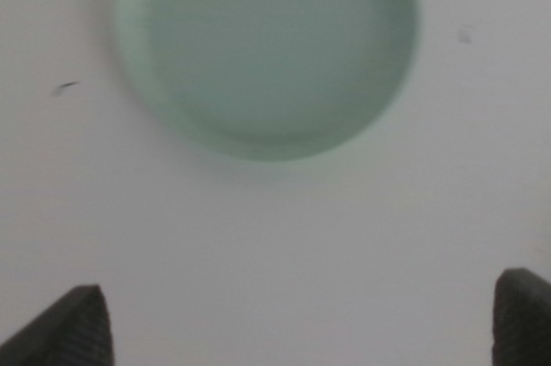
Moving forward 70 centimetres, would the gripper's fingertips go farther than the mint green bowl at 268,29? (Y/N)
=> Y
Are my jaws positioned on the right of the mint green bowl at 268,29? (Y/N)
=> Y
